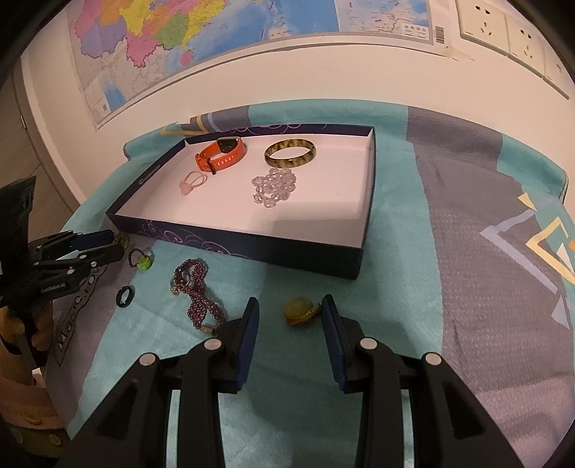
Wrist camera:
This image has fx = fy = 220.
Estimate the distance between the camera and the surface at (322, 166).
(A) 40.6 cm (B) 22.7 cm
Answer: B
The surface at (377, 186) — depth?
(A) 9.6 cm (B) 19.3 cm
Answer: B
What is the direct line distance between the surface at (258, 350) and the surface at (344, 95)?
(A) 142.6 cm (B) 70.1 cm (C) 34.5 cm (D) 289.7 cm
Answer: C
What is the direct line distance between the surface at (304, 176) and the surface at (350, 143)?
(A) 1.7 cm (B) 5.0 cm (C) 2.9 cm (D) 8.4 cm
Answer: D
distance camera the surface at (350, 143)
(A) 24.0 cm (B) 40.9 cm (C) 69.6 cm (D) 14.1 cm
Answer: A
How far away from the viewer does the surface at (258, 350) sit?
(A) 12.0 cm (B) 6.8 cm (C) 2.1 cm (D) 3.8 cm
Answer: A
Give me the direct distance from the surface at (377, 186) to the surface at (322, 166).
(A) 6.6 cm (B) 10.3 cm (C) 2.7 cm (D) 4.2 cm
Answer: A
